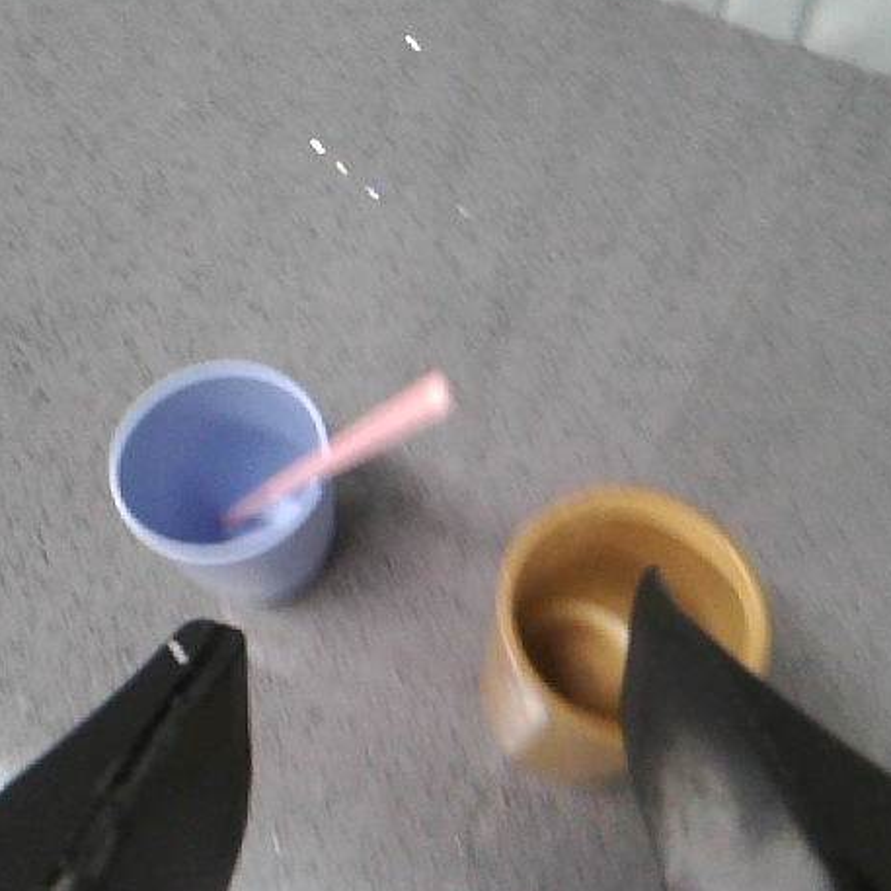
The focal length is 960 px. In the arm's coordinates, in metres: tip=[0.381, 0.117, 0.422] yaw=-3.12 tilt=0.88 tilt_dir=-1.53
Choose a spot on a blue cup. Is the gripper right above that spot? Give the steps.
Blue cup: at (215, 427)
Where the gripper would land: (454, 882)
Offset right in the picture ≈ -0.091 m
Offset up in the picture ≈ 0.159 m
Picture right, in the arm's axes = (cos(yaw), sin(yaw)) = (cos(-3.12), sin(-3.12)) = (-1.000, -0.022)
Picture up, in the arm's axes = (-sin(yaw), cos(yaw)) = (0.022, -1.000)
Move = offset right × picture right + offset up × picture up = -0.091 × (-1.000, -0.022) + 0.159 × (0.022, -1.000) = (0.094, -0.157) m
Target = tip + move = (0.381, 0.117) + (0.094, -0.157) = (0.475, -0.040) m
Distance to move = √(0.094² + (-0.157)²) = 0.183 m
Lined up (within 0.02 m)? 0.183 ≥ 0.02, so no
